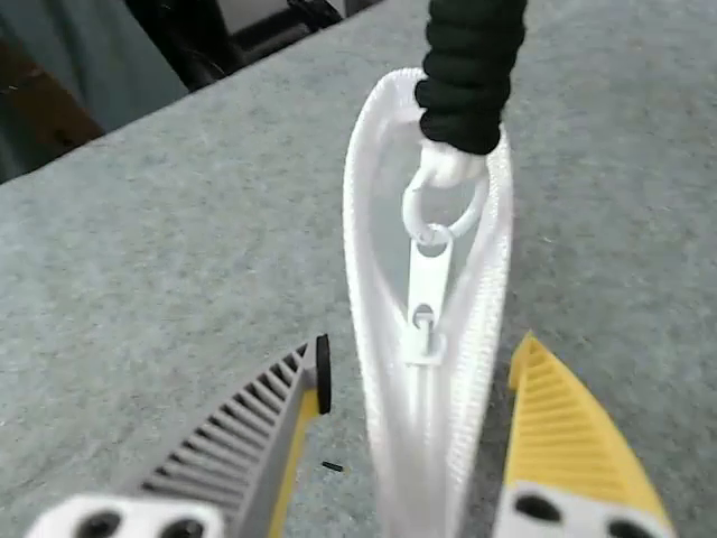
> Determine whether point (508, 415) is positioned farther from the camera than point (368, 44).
no
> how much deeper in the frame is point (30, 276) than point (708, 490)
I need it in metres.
0.149
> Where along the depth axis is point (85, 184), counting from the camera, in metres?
0.458
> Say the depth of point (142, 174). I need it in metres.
0.454
